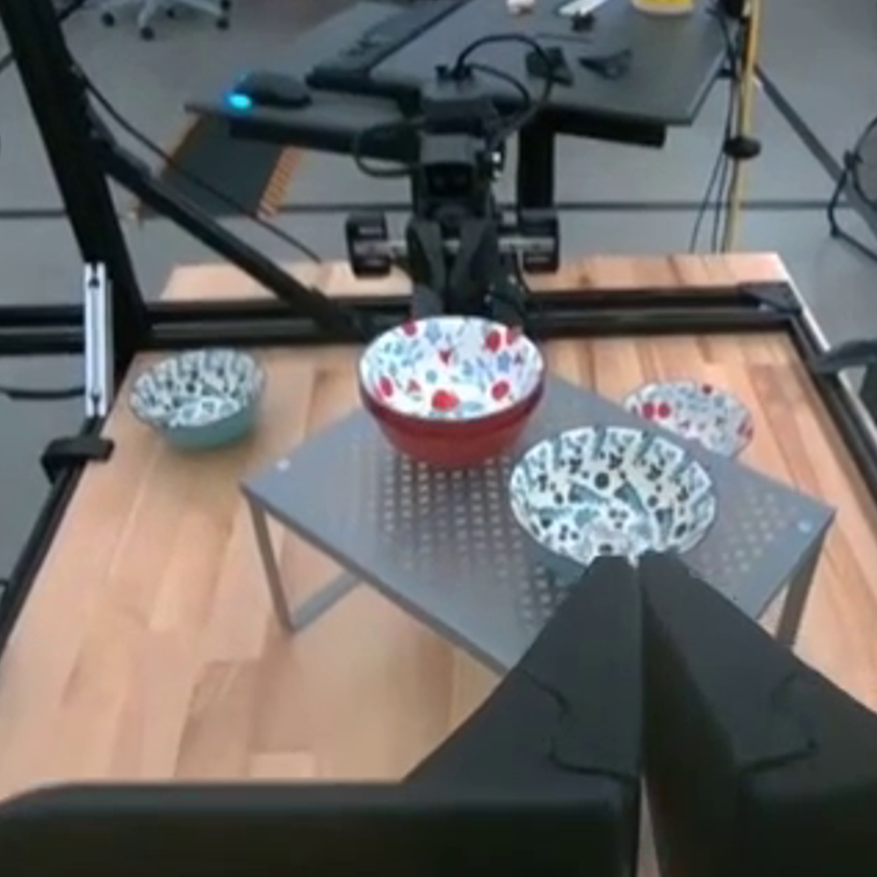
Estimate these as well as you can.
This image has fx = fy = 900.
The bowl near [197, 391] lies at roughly 87 centimetres from the camera.
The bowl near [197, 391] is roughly 11 centimetres across.
